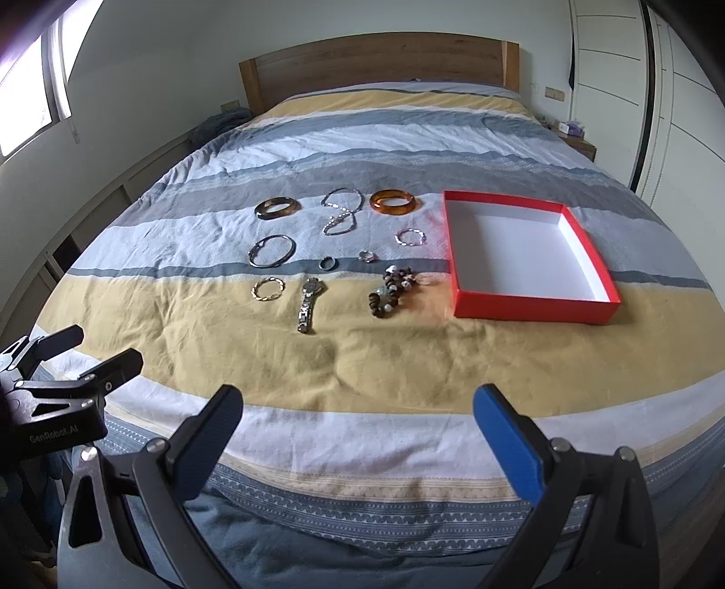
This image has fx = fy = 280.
Q1. How far is the surface at (514, 304) from me, looking through this camera?
A1. The camera is 0.240 metres from the surface at (514, 304).

Q2. In three-dimensional space, how far apart are the surface at (445, 145) and the surface at (192, 514)?
A2. Around 0.860 metres.

Q3. Is the surface at (405, 305) at less than 0.6 metres from the camera?
A3. Yes

Q4. What's the distance to the surface at (159, 361) from the camera position?
A4. The depth is 0.274 metres.

